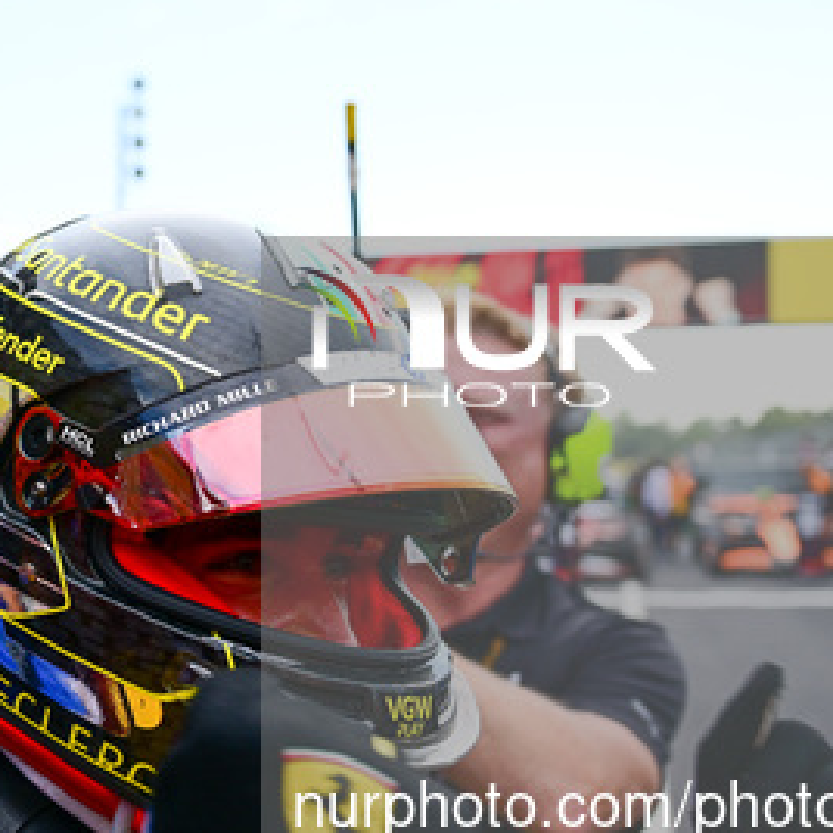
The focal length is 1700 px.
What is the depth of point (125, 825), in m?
0.906
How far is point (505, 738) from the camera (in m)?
1.314
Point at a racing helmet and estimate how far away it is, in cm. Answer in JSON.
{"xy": [160, 467], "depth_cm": 93.3}
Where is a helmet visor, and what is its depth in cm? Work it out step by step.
Position in the image: (318, 464)
Edge pixels: (104, 474), (492, 461)
Apparent span = √((492 − 104)² + (474 − 461)²) = 388 px
Actual span ≈ 21.5 cm
Depth = focal length × actual span ÷ apparent span = 1700 × 21.5 ÷ 388 = 94.2 cm
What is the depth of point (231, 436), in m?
0.929
